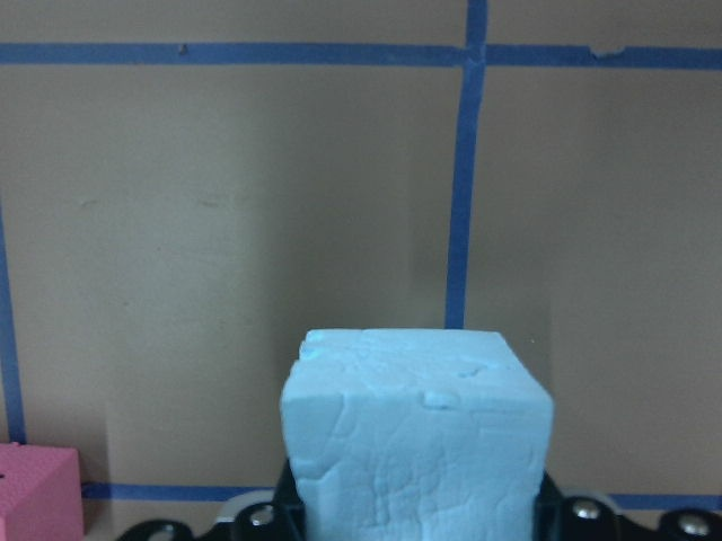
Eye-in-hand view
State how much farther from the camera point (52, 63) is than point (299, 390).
about 12.3 centimeters
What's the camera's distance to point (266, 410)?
about 28.7 centimeters
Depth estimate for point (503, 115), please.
about 25.3 centimeters
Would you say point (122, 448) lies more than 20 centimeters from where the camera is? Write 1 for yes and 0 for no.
1
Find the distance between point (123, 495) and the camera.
about 29.9 centimeters
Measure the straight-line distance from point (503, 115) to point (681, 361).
about 16.2 centimeters
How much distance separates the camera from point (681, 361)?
about 27.8 centimeters
